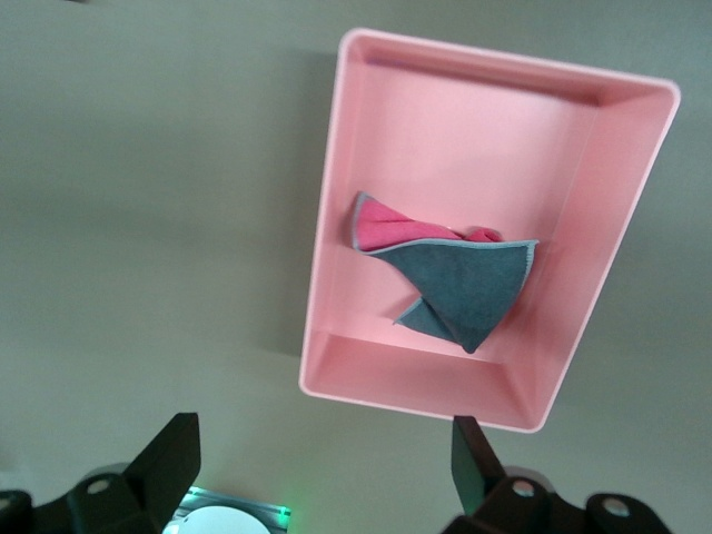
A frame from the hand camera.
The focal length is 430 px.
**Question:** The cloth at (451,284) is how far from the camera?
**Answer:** Approximately 44.0 centimeters.

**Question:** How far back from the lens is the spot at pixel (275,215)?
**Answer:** Approximately 45.5 centimeters.

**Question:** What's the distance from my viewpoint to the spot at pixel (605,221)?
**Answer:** It's roughly 35.8 centimeters from the lens.

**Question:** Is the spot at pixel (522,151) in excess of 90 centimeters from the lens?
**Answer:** no

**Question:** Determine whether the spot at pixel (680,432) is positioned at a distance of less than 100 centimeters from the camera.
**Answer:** yes

